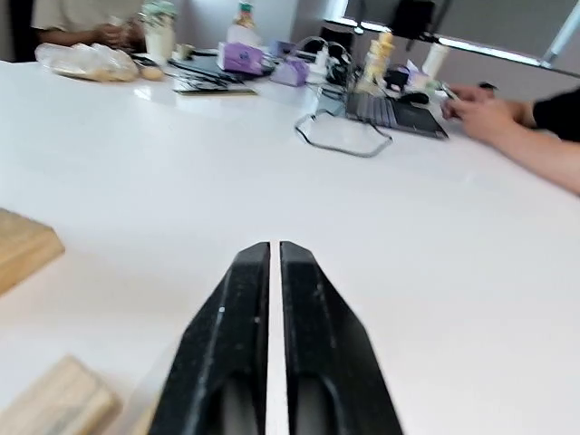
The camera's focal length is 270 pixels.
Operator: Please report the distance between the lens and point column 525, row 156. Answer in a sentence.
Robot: It's 44.3 cm away.
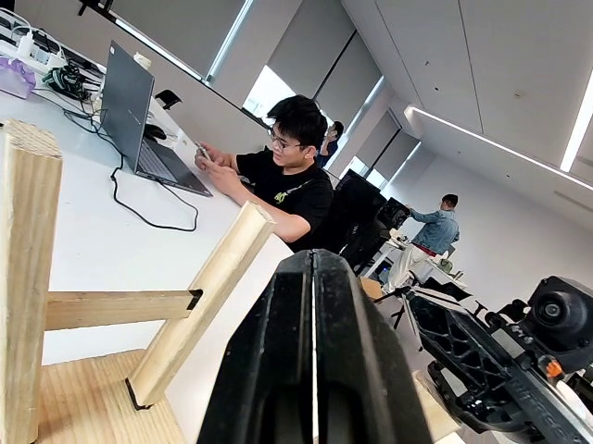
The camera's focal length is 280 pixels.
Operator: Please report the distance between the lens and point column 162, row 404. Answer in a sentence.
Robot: It's 24.8 cm away.
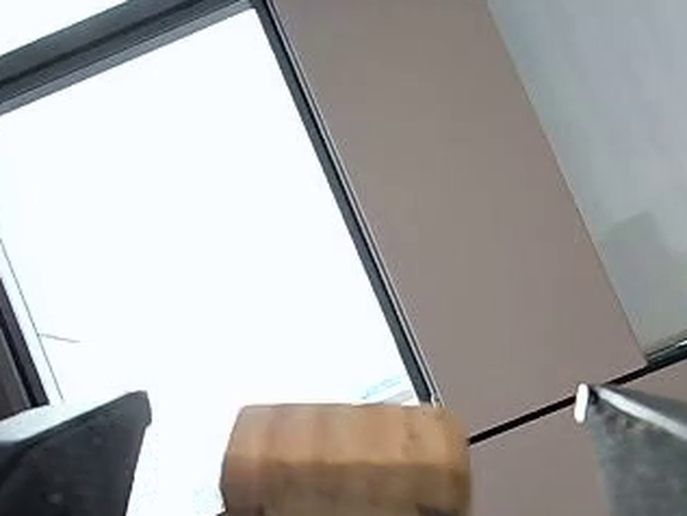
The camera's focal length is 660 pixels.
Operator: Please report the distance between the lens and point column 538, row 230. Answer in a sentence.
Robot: It's 154.0 cm away.
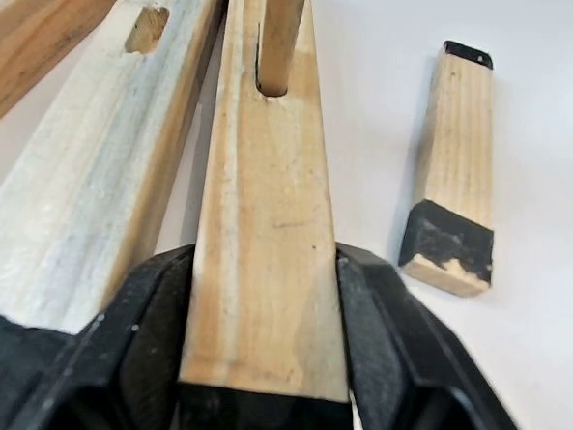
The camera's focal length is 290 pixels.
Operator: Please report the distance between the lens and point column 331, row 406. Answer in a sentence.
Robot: It's 6.7 cm away.
